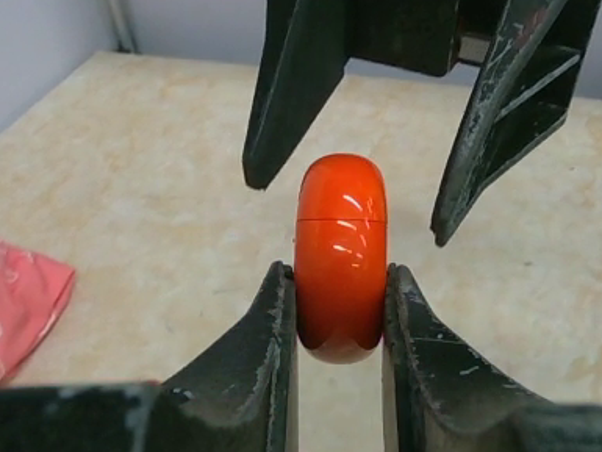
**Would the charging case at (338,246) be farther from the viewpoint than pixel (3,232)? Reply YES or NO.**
NO.

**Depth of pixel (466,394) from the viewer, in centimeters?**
7.6 centimeters from the camera.

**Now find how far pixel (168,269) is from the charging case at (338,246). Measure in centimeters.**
~45.2 centimeters

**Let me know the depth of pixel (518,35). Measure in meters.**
Pixel (518,35) sits about 0.151 meters away.

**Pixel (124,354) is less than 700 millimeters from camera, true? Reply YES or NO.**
YES.

